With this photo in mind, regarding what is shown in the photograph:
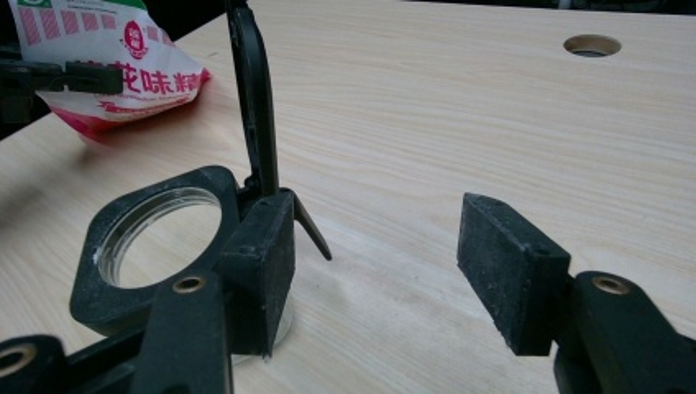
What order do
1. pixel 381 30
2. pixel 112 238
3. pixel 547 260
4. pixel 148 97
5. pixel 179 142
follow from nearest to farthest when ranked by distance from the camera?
pixel 547 260
pixel 112 238
pixel 148 97
pixel 179 142
pixel 381 30

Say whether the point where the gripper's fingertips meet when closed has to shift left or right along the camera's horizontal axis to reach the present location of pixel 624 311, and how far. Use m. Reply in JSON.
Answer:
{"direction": "right", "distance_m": 0.036}

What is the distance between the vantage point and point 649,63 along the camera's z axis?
321mm

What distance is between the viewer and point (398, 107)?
0.337 meters

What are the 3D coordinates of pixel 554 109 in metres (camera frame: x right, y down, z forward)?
(0.174, -0.074, 0.299)

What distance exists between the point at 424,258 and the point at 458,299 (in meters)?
0.033

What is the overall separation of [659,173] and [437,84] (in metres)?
0.191

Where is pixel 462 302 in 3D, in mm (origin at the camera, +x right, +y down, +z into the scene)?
(64, 60, 199)

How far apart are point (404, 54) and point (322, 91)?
0.351 feet

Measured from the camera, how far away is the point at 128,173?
1.100ft

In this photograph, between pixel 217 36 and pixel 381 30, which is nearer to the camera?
pixel 381 30

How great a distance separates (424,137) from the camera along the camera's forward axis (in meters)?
0.302

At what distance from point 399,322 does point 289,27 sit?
1.524ft

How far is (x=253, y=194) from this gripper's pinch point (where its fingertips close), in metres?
0.077

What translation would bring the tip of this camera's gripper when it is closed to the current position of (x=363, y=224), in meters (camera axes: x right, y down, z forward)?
(0.002, 0.013, 0.137)

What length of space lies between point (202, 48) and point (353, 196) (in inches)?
15.47

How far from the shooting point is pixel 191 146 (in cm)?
34.8

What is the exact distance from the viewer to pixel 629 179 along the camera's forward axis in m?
0.238

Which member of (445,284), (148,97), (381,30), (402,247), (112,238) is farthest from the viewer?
(381,30)

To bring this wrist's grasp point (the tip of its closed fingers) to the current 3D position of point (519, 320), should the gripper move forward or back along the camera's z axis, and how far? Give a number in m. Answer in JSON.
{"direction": "back", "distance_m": 0.042}

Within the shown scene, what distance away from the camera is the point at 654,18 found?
0.372 m

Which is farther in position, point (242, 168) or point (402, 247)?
point (242, 168)

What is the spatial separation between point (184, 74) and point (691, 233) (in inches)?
16.16

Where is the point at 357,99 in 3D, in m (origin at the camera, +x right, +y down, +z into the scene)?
(0.010, -0.097, 0.357)

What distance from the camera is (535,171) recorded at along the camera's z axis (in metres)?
0.256

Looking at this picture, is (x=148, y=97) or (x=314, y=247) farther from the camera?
(x=148, y=97)

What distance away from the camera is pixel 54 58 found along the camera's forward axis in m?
0.275
